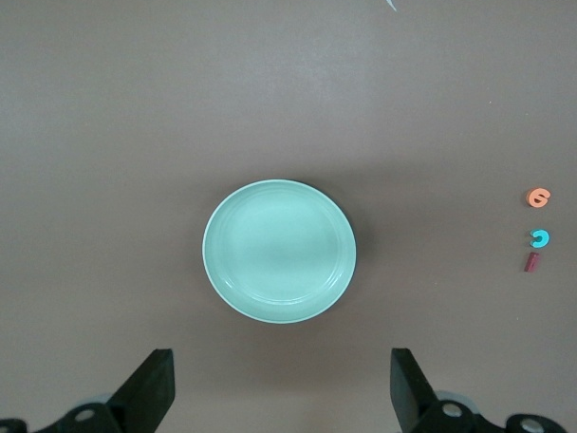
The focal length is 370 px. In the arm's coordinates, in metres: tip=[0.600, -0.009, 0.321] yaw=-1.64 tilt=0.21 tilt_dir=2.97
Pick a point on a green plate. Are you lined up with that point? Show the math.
Green plate: at (279, 246)
Spot straight below the gripper: (303, 194)
Error right in the picture ≈ -0.033 m
Error up in the picture ≈ -0.071 m
Picture right, in the arm's axes = (cos(yaw), sin(yaw)) = (cos(-1.64), sin(-1.64)) = (-0.069, -0.998)
Picture up, in the arm's axes = (-sin(yaw), cos(yaw)) = (0.998, -0.069)
Move = error right * picture right + error up * picture up = -0.033 * (-0.069, -0.998) + (-0.071) * (0.998, -0.069) = (-0.069, 0.038) m
Target = tip + move = (0.600, -0.009) + (-0.069, 0.038) = (0.531, 0.029) m
Distance to move = sqrt((-0.069)^2 + 0.038^2) = 0.079 m
Lined up (within 0.02 m)? 0.079 >= 0.02, so no
